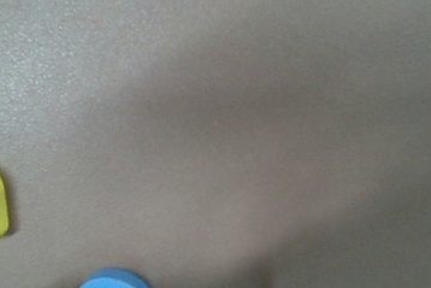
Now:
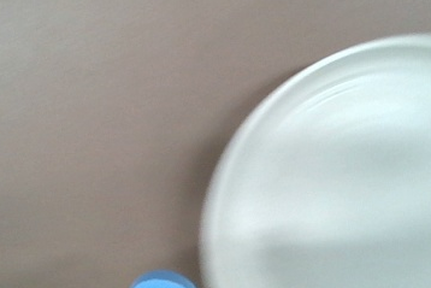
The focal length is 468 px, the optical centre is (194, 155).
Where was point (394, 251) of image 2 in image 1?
out of view
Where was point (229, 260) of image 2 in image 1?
out of view
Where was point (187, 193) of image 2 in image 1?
out of view
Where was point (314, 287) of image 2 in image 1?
out of view
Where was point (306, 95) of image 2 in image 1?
out of view
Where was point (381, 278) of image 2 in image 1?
out of view
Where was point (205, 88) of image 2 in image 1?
out of view
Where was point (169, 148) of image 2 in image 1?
out of view
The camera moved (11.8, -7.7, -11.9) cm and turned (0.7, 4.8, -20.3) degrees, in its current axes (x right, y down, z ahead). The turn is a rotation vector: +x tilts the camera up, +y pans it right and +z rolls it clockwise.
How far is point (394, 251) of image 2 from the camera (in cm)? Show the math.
Same point in image 1: out of view, so can't triangulate
Estimated depth ≈ 25.3 cm
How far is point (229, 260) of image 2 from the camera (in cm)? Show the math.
Same point in image 1: out of view, so can't triangulate
Estimated depth ≈ 23.7 cm
